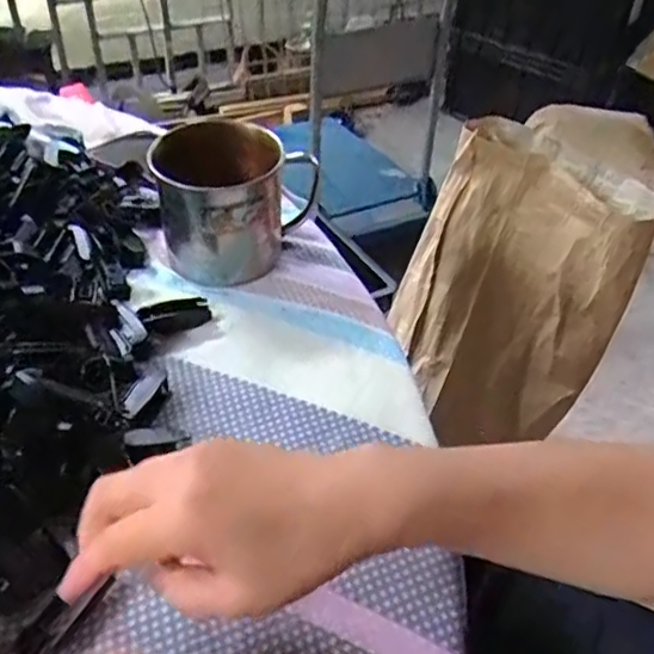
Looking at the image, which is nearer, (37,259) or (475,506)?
(475,506)

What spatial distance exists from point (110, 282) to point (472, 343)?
0.745m

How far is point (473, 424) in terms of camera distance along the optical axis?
1.220 m

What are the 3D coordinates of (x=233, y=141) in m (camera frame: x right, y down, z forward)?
(-0.071, -0.140, 0.524)

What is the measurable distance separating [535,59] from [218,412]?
240.5 centimetres

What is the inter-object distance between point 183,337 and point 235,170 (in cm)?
14.8

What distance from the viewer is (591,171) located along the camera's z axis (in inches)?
36.95

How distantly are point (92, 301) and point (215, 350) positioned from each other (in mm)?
94

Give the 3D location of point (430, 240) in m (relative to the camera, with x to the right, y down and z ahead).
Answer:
(0.167, -0.140, 1.118)

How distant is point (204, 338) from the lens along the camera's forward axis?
463 mm

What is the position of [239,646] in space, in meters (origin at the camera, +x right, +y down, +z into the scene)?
(-0.039, 0.143, 0.310)

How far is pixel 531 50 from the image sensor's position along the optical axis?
97.99 inches

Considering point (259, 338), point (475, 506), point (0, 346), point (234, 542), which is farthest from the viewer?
point (259, 338)

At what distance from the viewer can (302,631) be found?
31.4 cm

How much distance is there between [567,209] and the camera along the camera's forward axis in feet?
3.106

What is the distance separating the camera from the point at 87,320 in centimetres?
44.6

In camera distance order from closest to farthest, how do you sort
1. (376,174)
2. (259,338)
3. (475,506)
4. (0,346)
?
(475,506)
(0,346)
(259,338)
(376,174)

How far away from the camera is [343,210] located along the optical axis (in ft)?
6.620

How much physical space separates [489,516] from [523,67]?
8.218ft

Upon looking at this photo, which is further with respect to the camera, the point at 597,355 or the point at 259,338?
the point at 597,355

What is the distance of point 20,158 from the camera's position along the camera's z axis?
581 mm

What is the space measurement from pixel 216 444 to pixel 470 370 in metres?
0.915

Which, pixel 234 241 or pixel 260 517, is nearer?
pixel 260 517
